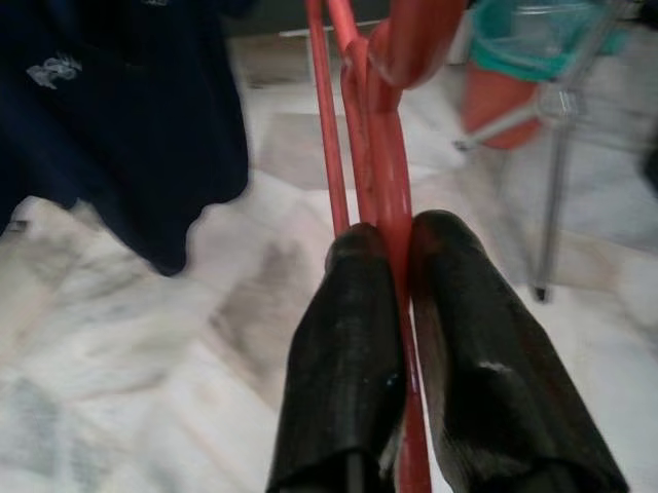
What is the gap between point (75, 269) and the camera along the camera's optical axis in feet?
2.861

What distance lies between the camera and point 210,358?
772 millimetres

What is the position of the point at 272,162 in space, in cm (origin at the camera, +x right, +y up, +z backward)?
(-13.2, 19.0, -98.8)

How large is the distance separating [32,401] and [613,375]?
3.468 ft

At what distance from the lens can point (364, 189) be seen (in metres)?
0.113

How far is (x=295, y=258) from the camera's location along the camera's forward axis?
85.7 cm

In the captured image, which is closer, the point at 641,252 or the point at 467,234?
the point at 467,234

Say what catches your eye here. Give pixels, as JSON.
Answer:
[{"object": "navy garment", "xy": [123, 113]}, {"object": "red hanger", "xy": [374, 124]}]

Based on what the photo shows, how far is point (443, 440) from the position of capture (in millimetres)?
67

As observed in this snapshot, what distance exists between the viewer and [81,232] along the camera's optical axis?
3.012 ft

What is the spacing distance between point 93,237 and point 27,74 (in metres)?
0.662

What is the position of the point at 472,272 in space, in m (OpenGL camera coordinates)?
(0.024, -0.005, -0.068)

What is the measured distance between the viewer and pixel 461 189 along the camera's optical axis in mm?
908

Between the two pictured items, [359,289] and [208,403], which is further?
[208,403]

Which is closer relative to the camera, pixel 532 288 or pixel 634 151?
pixel 532 288

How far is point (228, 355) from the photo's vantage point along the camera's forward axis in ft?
2.536

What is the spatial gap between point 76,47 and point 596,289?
0.897m

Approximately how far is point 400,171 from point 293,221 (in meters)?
0.813
